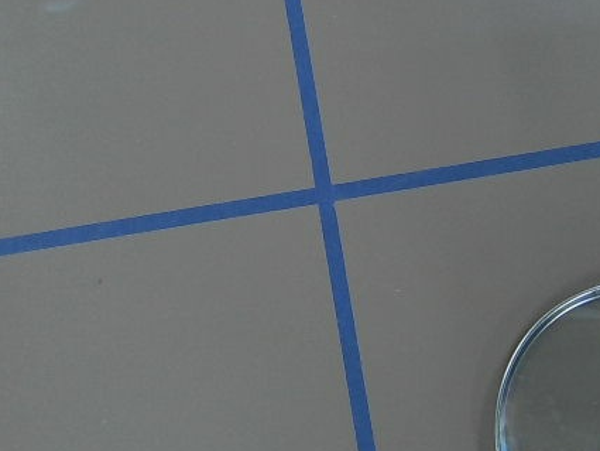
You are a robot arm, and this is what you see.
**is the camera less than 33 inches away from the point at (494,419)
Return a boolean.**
true

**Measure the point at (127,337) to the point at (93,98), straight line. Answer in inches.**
5.8 inches

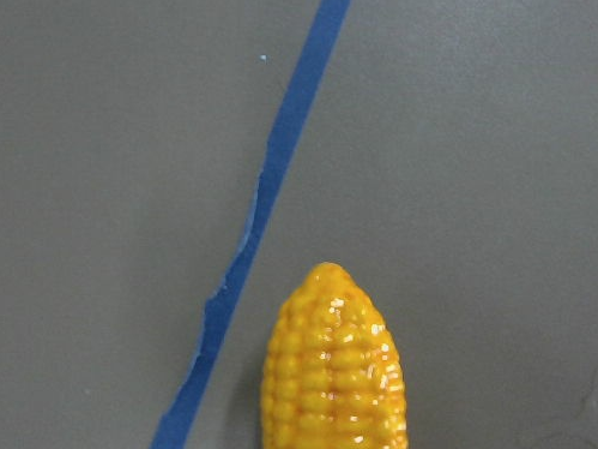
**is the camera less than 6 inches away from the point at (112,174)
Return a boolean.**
false

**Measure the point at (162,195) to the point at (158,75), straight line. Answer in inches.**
1.7 inches

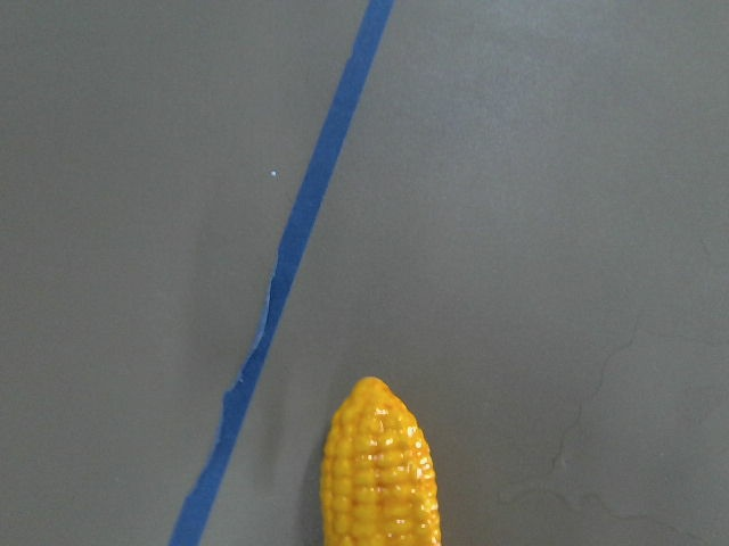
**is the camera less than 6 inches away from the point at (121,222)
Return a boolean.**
false

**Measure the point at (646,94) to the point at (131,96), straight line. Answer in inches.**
8.6 inches

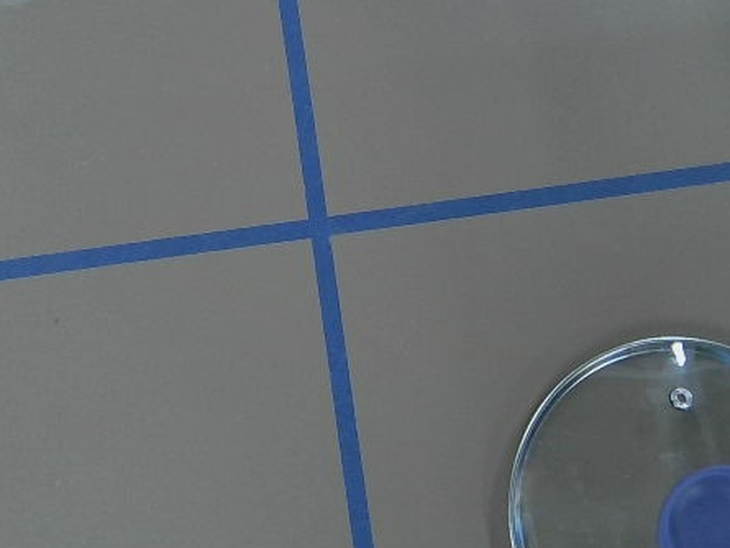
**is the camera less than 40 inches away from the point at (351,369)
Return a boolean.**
true

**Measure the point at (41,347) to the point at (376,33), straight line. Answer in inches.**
9.5 inches

